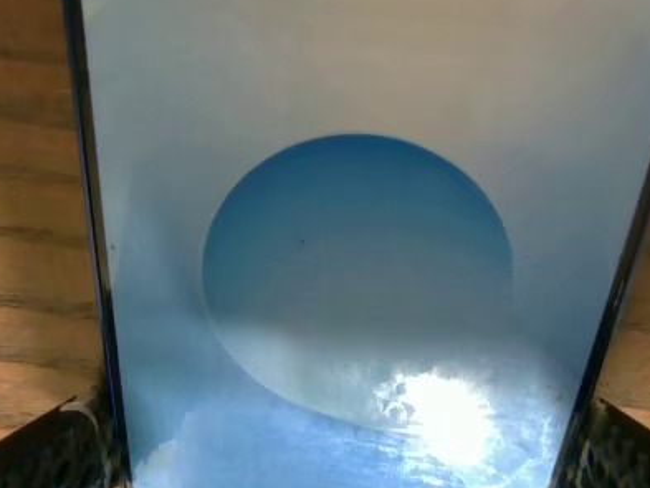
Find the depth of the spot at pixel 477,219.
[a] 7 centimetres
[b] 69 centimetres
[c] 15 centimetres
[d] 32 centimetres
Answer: [a] 7 centimetres
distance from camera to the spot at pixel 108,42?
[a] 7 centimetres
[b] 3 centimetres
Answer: [a] 7 centimetres
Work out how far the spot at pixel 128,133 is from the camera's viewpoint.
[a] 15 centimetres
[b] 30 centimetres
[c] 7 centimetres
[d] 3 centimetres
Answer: [c] 7 centimetres
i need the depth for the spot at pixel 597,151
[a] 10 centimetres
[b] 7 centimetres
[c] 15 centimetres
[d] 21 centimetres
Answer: [b] 7 centimetres
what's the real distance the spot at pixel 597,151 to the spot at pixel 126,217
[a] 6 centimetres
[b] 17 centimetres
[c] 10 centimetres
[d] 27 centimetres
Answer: [a] 6 centimetres
